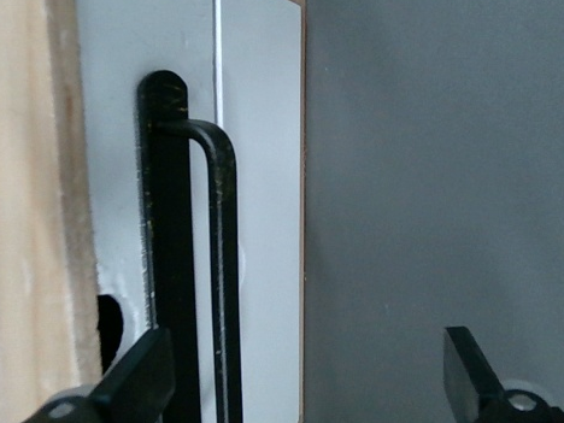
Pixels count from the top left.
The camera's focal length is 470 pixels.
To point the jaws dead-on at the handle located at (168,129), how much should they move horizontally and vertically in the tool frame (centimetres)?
6 cm left, 8 cm up
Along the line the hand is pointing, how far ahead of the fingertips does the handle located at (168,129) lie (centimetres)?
4 cm
